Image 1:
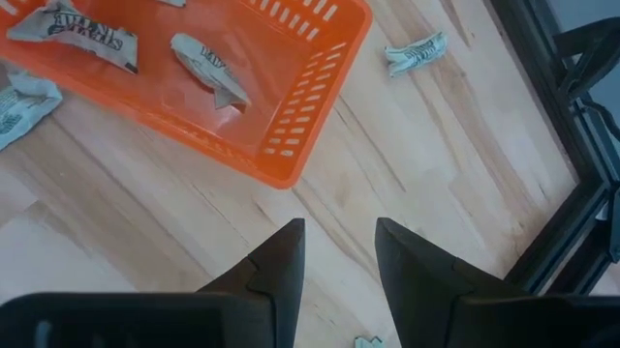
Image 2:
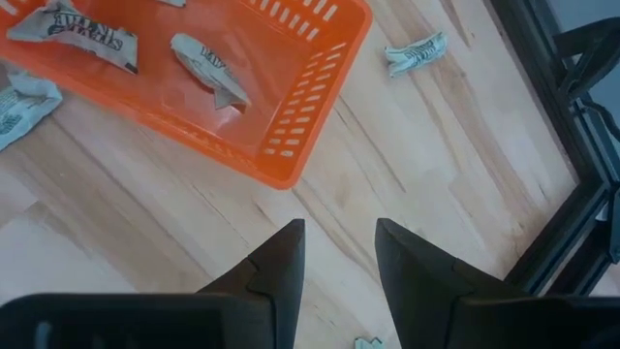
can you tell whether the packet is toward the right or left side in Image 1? left
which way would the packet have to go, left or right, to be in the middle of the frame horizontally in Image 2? right
